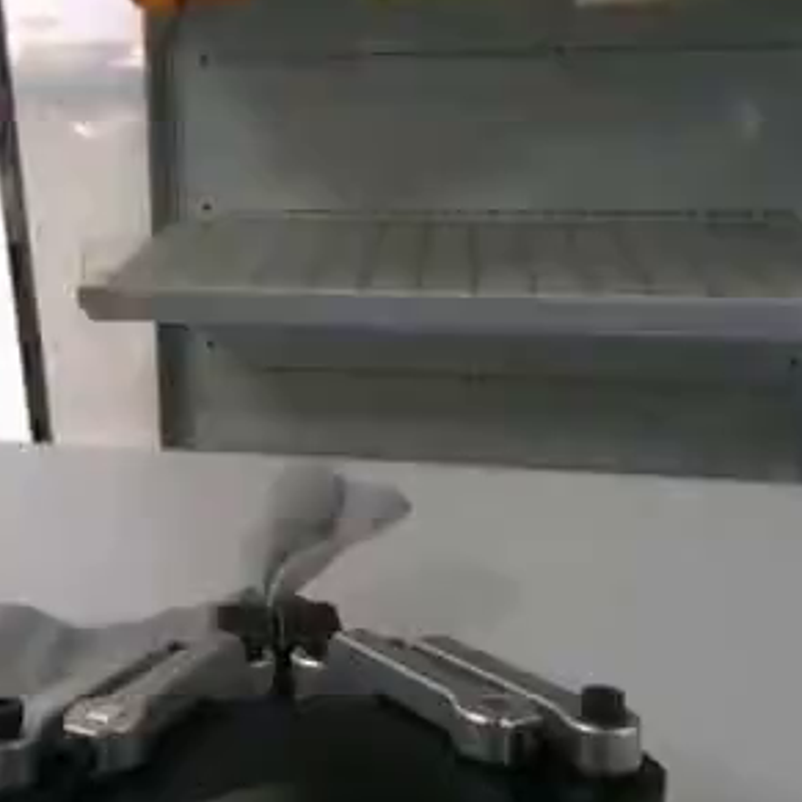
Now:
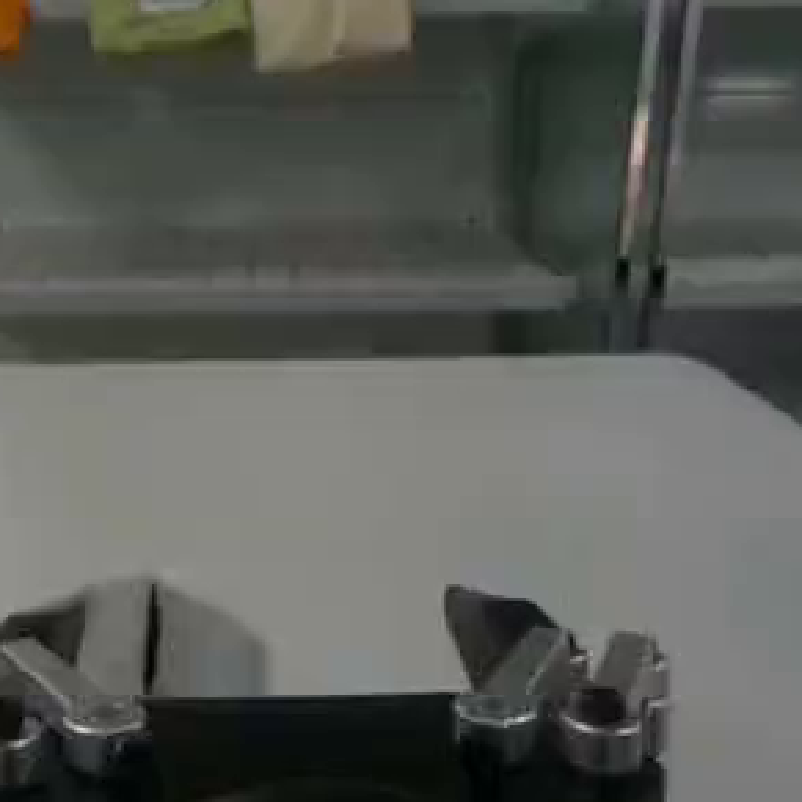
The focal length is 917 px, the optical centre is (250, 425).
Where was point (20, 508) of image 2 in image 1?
out of view
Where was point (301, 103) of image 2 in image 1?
[596, 55]
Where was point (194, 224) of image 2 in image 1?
[443, 209]
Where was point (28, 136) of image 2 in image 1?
[249, 100]
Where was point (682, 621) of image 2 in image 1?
out of view
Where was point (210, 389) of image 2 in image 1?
[617, 547]
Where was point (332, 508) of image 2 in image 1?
out of view
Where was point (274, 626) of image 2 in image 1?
out of view
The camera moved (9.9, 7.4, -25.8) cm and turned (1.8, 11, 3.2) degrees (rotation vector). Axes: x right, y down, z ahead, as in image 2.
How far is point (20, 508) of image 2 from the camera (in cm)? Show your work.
In image 1: out of view, so can't triangulate
Depth ≈ 45.6 cm
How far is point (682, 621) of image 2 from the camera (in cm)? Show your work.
In image 1: out of view, so can't triangulate
Depth ≈ 35.2 cm
